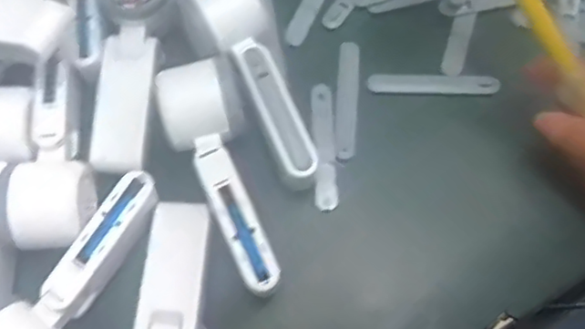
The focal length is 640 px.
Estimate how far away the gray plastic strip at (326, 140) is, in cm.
46.7
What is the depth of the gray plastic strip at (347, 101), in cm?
47.9
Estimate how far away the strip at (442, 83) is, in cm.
47.9
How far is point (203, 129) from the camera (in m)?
0.409
